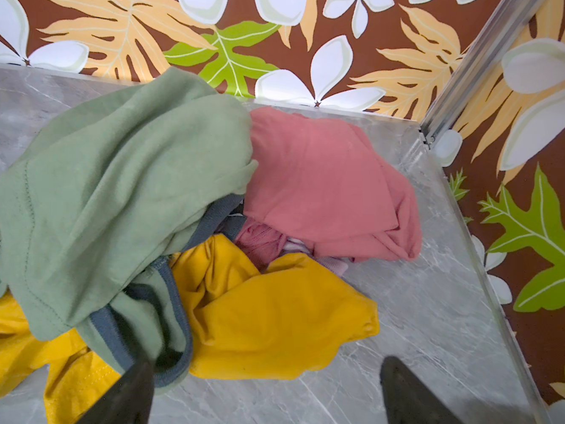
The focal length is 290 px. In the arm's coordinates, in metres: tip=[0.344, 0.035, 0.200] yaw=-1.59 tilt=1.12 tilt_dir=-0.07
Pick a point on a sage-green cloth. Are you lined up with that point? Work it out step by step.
Sage-green cloth: pixel (101, 200)
Spot straight below the gripper: (236, 415)
Offset right in the picture ≈ -0.095 m
Offset up in the picture ≈ 0.094 m
Picture right, in the arm's axes = (cos(yaw), sin(yaw)) = (cos(-1.59), sin(-1.59)) = (-0.019, -1.000)
Picture up, in the arm's axes = (-sin(yaw), cos(yaw)) = (1.000, -0.019)
Move = offset right × picture right + offset up × picture up = -0.095 × (-0.019, -1.000) + 0.094 × (1.000, -0.019) = (0.096, 0.093) m
Target = tip + move = (0.344, 0.035) + (0.096, 0.093) = (0.440, 0.128) m
Length of the move = √(0.096² + 0.093²) = 0.134 m
Lined up (within 0.02 m)? 0.134 ≥ 0.02, so no
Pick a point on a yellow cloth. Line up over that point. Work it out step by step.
Yellow cloth: pixel (272, 324)
Spot straight below the gripper: (236, 415)
Offset right in the picture ≈ 0.023 m
Offset up in the picture ≈ 0.053 m
Picture right, in the arm's axes = (cos(yaw), sin(yaw)) = (cos(-1.59), sin(-1.59)) = (-0.019, -1.000)
Picture up, in the arm's axes = (-sin(yaw), cos(yaw)) = (1.000, -0.019)
Move = offset right × picture right + offset up × picture up = 0.023 × (-0.019, -1.000) + 0.053 × (1.000, -0.019) = (0.053, -0.024) m
Target = tip + move = (0.344, 0.035) + (0.053, -0.024) = (0.397, 0.011) m
Length of the move = √(0.053² + (-0.024)²) = 0.058 m
Lined up already (within 0.02 m)? 0.058 ≥ 0.02, so no
